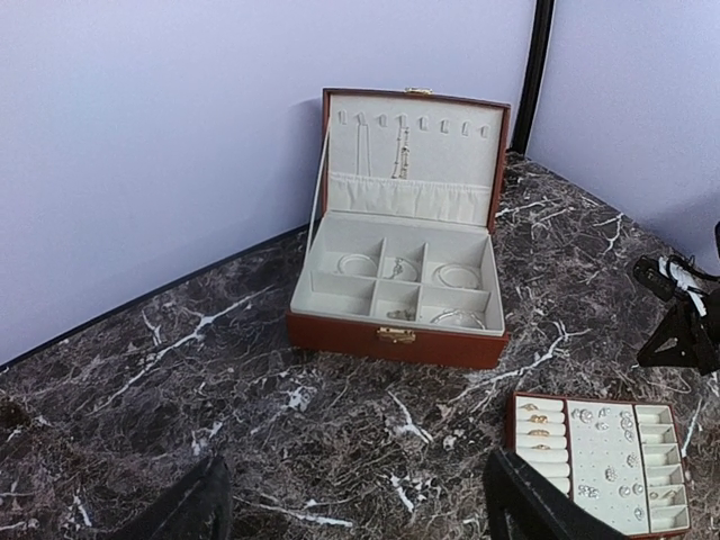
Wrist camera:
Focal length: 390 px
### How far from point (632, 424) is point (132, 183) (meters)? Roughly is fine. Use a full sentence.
Going straight from point (132, 183) to point (632, 424) covers 0.64 meters.

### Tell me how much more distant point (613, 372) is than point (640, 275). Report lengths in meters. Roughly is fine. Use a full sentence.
Along the depth axis, point (613, 372) lies beyond point (640, 275) by 0.05 meters.

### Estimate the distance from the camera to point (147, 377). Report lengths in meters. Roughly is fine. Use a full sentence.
As far as I can tell, point (147, 377) is 0.39 meters from the camera.

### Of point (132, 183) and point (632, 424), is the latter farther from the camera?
No.

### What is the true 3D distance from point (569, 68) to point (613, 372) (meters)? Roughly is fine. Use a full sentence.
Point (569, 68) and point (613, 372) sit about 0.66 meters from each other.

